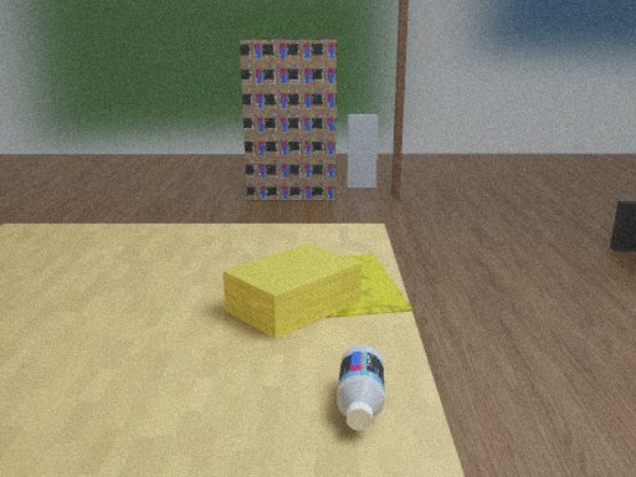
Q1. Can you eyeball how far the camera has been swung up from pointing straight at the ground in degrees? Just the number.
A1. 70

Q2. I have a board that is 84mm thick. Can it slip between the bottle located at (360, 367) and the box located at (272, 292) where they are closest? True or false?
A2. true

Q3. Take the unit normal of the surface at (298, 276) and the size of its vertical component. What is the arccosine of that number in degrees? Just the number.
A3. 0

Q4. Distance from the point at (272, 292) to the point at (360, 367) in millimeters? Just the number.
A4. 217

